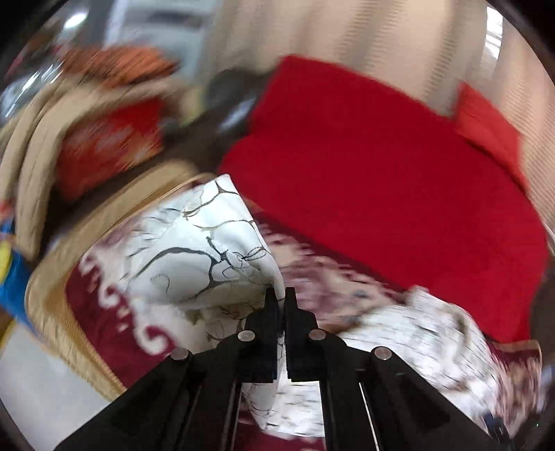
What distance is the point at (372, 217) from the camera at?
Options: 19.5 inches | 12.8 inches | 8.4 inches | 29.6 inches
19.5 inches
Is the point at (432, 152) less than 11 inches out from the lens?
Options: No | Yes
No
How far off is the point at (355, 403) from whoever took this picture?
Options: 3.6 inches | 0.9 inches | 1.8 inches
1.8 inches
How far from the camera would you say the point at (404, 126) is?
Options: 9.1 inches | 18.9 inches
18.9 inches
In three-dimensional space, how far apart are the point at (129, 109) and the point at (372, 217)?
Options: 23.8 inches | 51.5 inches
23.8 inches
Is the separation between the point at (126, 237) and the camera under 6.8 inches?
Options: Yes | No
No
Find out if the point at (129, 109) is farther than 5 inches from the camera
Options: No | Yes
Yes
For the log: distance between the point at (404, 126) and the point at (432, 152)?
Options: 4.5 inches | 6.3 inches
4.5 inches
